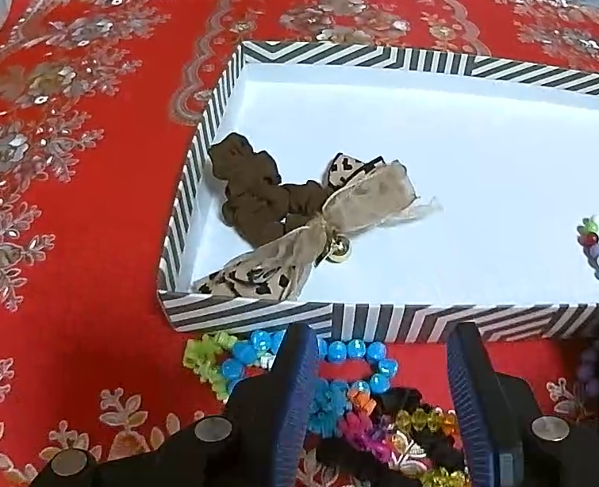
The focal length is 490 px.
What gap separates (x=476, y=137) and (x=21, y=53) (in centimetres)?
46.7

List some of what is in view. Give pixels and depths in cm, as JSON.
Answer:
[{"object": "striped tray", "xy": [431, 317], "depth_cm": 20.4}, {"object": "tan bow", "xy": [360, 204], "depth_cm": 25.8}]

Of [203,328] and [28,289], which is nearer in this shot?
[203,328]

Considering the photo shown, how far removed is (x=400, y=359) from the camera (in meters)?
0.224

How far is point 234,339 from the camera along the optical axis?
0.223m

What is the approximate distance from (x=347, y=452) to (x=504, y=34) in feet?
1.481

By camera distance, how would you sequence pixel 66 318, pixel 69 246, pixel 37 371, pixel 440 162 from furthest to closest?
pixel 440 162 → pixel 69 246 → pixel 66 318 → pixel 37 371

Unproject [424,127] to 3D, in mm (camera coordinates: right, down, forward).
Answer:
(88, -83, 334)

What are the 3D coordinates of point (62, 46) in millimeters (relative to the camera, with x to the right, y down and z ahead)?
(-259, -198, 442)

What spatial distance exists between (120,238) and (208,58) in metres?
0.208

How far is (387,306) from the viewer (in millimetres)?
199

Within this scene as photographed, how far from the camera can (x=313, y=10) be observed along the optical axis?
471 millimetres

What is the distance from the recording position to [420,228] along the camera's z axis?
0.274m

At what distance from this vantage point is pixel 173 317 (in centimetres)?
22.2

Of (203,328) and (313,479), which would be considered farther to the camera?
(203,328)

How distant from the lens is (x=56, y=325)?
239 millimetres

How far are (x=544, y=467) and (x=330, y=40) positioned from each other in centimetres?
42.3

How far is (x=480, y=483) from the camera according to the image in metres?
0.074
